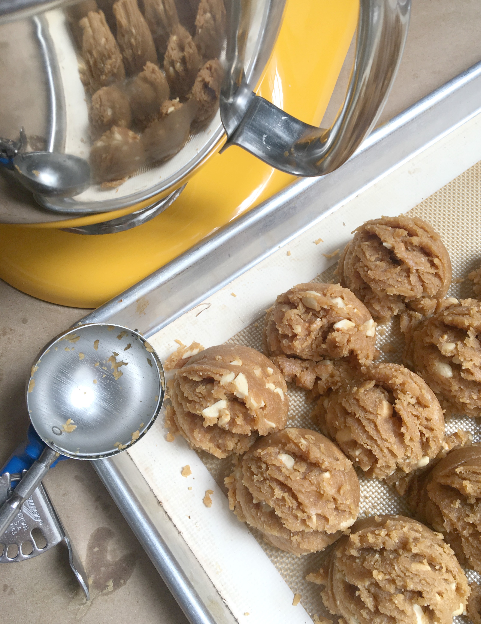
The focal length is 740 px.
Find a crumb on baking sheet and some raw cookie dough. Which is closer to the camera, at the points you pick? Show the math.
Crumb on baking sheet: pixel (181, 355), depth ≈ 35.4 cm
Raw cookie dough: pixel (295, 490), depth ≈ 31.0 cm
Compare the depths: 31.0 < 35.4
Closer: raw cookie dough
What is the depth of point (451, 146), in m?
0.41
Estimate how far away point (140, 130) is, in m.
0.26
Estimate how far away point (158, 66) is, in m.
0.25
